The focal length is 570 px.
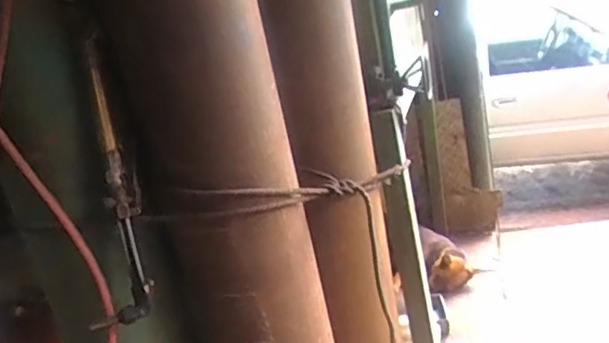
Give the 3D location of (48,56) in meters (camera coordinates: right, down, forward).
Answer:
(-0.348, -0.157, 0.770)

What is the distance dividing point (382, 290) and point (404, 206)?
0.184 meters

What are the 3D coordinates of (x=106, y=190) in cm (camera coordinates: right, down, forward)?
(-28.7, 2.8, 82.4)

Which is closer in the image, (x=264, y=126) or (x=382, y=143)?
(x=264, y=126)

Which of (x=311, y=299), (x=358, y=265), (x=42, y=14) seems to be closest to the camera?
(x=42, y=14)

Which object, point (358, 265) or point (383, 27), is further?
point (383, 27)

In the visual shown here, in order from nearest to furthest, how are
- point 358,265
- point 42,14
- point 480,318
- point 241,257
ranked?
point 42,14
point 241,257
point 358,265
point 480,318

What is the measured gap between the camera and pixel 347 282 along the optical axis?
1.082m

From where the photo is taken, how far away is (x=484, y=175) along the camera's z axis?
2.340 m

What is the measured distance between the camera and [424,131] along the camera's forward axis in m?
2.106

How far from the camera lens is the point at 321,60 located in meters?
0.992

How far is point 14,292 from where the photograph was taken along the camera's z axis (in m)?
1.240

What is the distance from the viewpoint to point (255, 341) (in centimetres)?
91.3

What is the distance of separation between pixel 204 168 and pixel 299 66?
0.956 ft

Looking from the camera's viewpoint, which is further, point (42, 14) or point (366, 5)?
point (366, 5)

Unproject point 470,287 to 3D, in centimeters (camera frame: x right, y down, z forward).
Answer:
(56.0, 39.2, 191.0)

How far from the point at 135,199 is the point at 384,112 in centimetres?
52.6

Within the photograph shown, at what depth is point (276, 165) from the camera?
86.3 centimetres

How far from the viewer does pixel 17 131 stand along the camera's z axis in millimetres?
786

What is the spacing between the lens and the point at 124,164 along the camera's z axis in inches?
33.00

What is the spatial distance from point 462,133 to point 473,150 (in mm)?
143

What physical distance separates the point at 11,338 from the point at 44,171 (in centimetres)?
66.5
